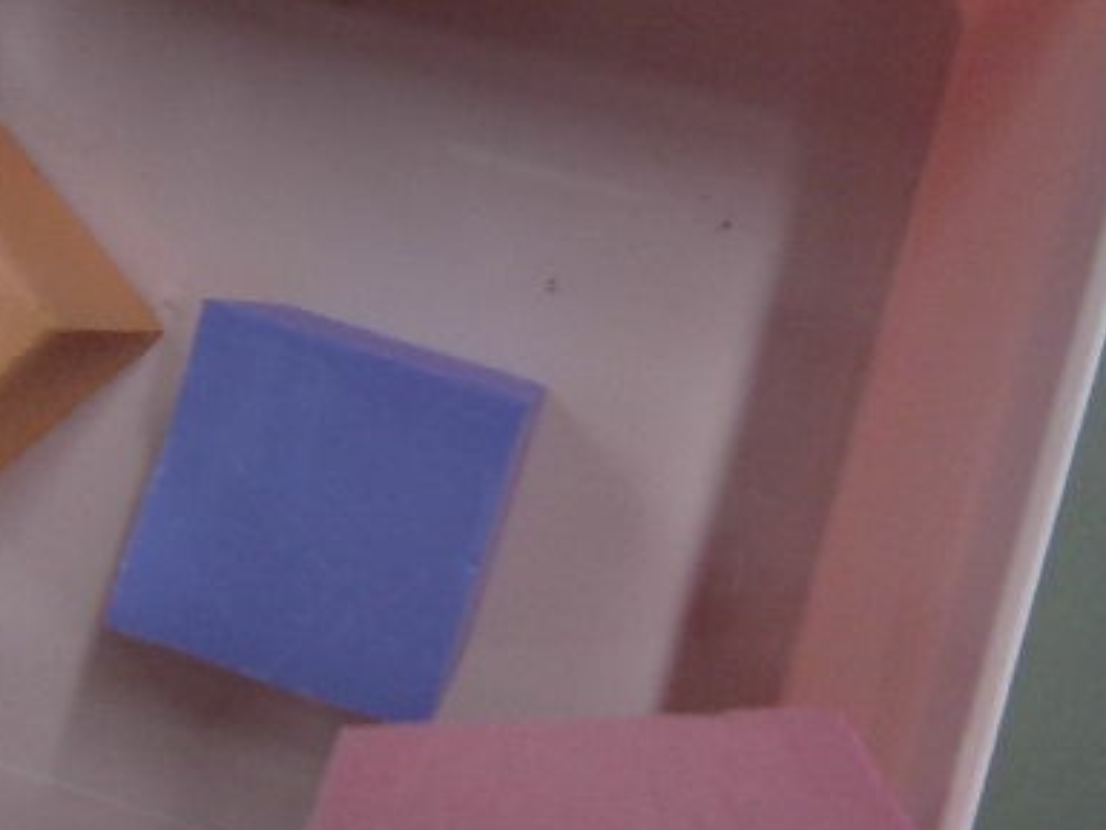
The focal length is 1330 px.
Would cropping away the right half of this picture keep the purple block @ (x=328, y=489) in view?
yes
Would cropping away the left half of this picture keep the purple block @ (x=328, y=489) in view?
no
